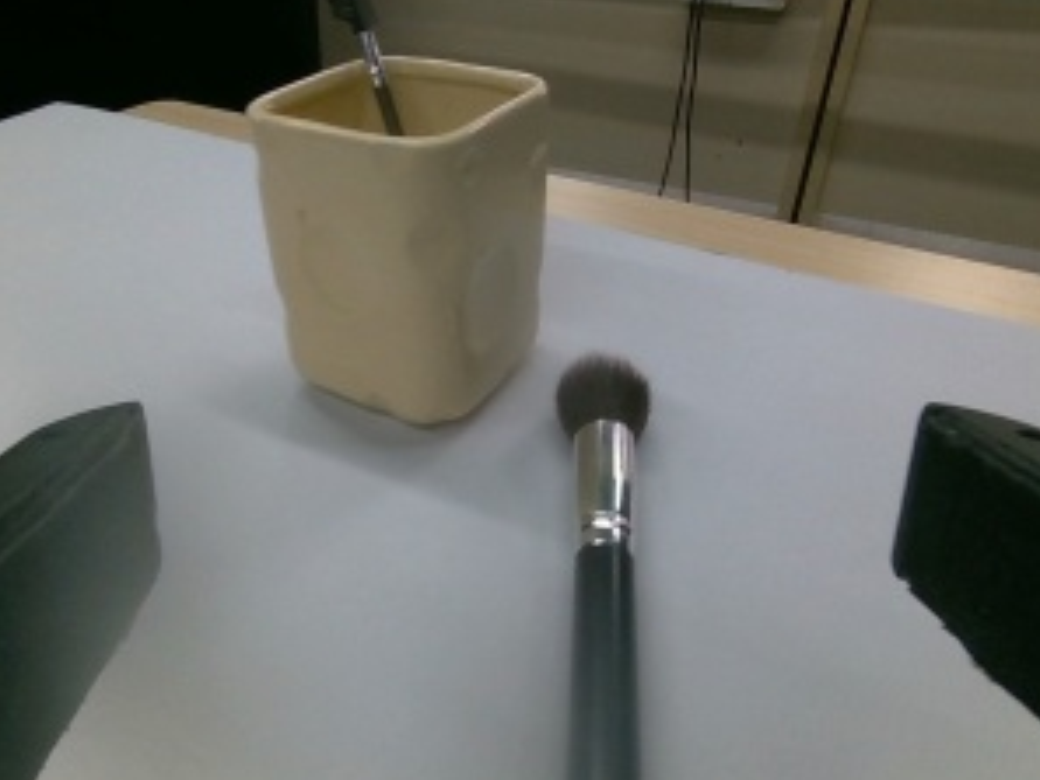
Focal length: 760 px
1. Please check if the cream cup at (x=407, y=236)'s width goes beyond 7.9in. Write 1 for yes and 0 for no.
0
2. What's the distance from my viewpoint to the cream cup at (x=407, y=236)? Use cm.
22.6cm
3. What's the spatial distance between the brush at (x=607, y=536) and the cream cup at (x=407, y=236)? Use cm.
10.5cm
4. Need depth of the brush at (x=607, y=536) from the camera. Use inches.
8.4in
